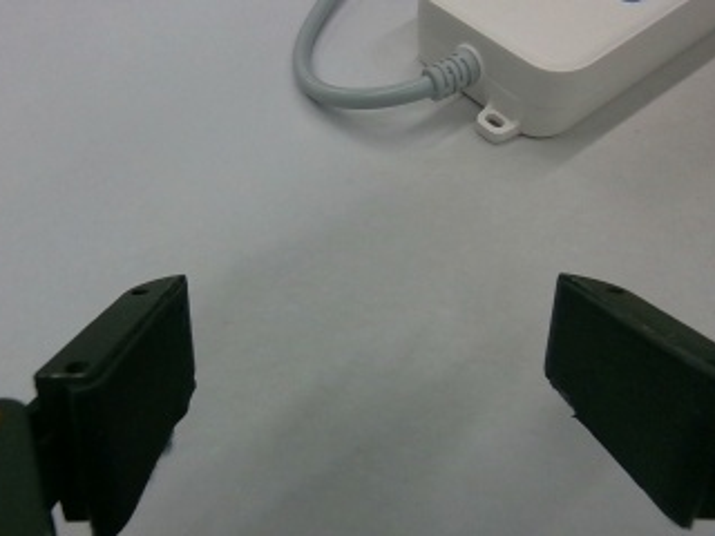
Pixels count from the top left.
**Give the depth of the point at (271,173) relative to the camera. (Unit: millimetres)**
The point at (271,173) sits about 173 mm away.

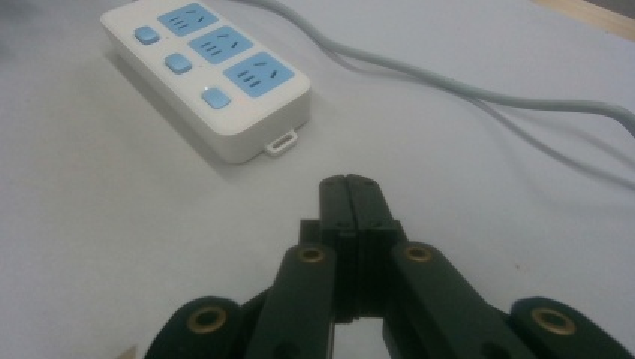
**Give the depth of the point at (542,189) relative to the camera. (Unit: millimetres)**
The point at (542,189) sits about 201 mm away.

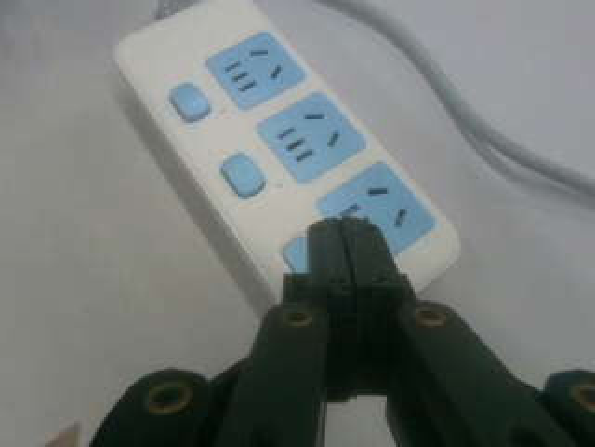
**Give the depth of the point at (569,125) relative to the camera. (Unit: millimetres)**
The point at (569,125) sits about 207 mm away.

